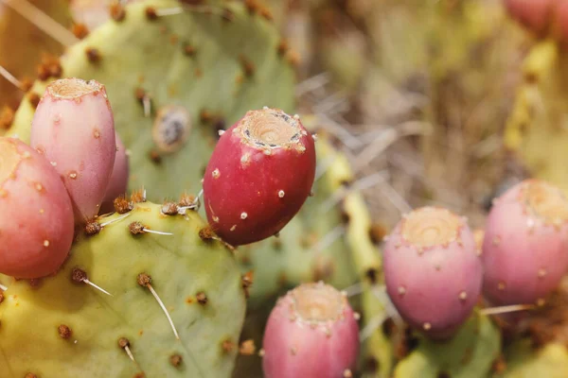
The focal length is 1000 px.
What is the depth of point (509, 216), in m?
0.53
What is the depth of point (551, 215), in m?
0.53
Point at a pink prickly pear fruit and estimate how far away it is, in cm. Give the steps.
Pixel: (78, 141)
Endpoints: (66, 78), (91, 218)
Apparent size = √((91 - 66)² + (218 - 78)²) = 142 px
True size ≈ 6.2 cm
Distance from the camera = focal length · true size / apparent size = 1000 · 6.2 / 142 = 43.7 cm
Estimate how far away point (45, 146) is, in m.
0.43
